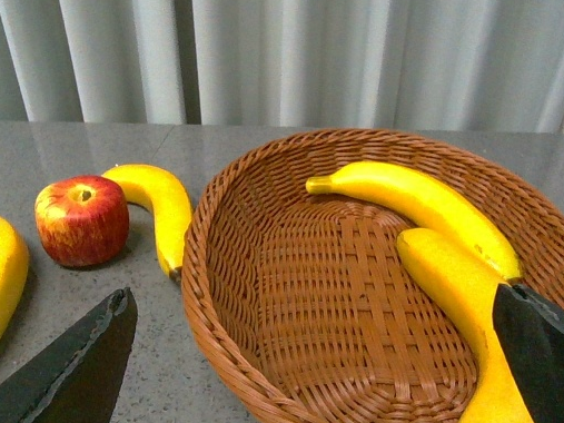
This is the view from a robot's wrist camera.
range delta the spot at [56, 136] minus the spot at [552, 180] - 86 mm.
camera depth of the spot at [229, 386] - 190 mm.
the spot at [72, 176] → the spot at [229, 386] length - 386 mm.
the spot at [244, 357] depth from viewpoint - 198 mm.
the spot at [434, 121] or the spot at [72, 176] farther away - The spot at [434, 121].
